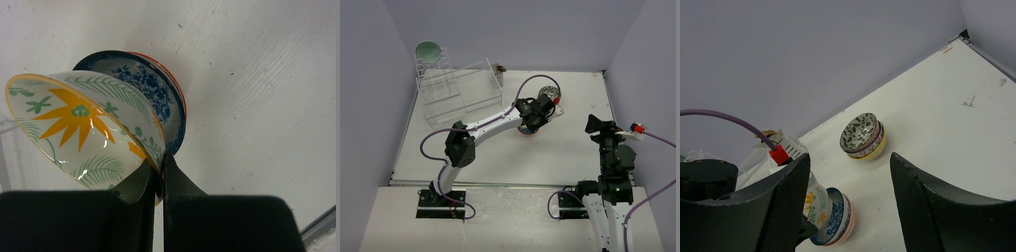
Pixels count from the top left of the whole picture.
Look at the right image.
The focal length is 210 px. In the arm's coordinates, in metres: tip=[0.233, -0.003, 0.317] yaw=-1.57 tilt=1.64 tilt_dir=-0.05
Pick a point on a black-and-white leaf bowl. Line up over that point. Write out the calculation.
Black-and-white leaf bowl: pixel (858, 131)
Spot straight below the gripper: (964, 250)
Error right in the image ≈ -0.156 m
Error up in the image ≈ 0.303 m
Image right, in the arm's axes = (cos(yaw), sin(yaw)) = (cos(-1.57), sin(-1.57)) = (0.001, -1.000)
Image up, in the arm's axes = (-sin(yaw), cos(yaw)) = (1.000, 0.001)
Move = error right · image right + error up · image up = -0.156 · (0.001, -1.000) + 0.303 · (1.000, 0.001) = (0.303, 0.156) m
Goal = tip + move = (0.233, -0.003) + (0.303, 0.156) = (0.536, 0.153) m
Distance to move = √(0.303² + 0.156²) = 0.341 m
Lined up before the move (within 0.02 m)? 0.341 ≥ 0.02, so no
